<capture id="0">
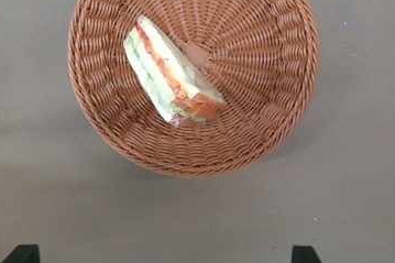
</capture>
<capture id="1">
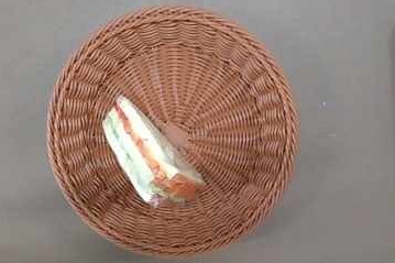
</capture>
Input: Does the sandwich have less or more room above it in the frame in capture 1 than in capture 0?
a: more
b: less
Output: a
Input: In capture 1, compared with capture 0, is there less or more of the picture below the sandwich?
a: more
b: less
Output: b
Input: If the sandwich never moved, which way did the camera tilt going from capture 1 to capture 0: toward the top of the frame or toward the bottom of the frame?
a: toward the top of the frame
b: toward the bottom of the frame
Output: b
